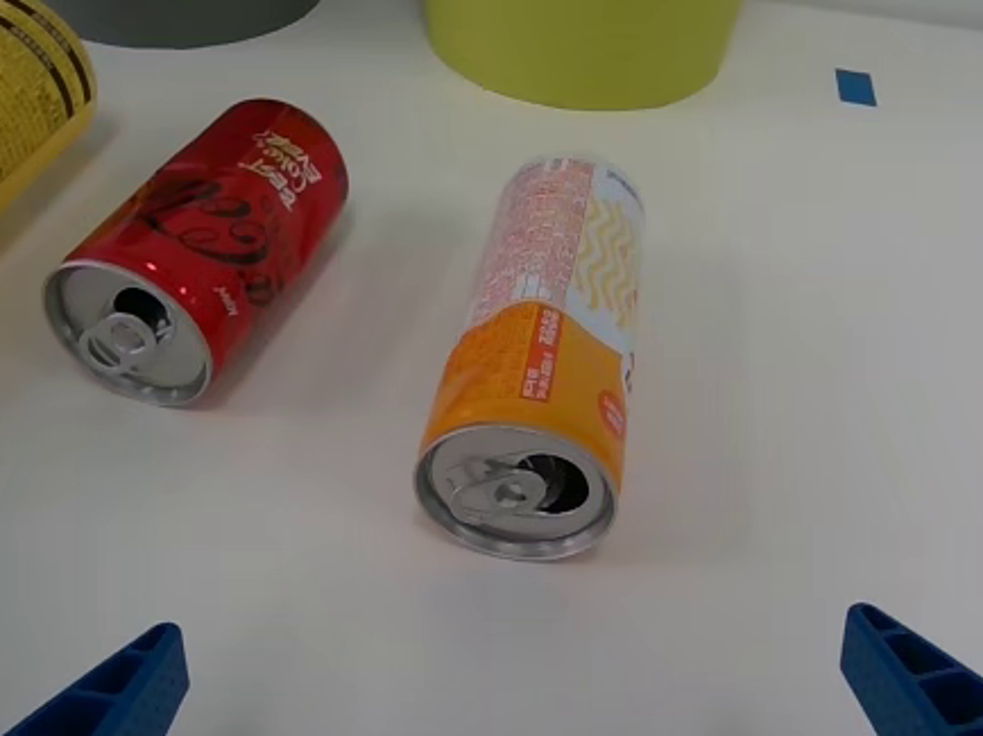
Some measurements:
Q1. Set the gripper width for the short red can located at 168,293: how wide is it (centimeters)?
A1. 5 centimetres.

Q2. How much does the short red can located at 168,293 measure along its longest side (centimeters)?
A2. 11 centimetres.

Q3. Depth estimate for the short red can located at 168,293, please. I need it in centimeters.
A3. 24 centimetres.

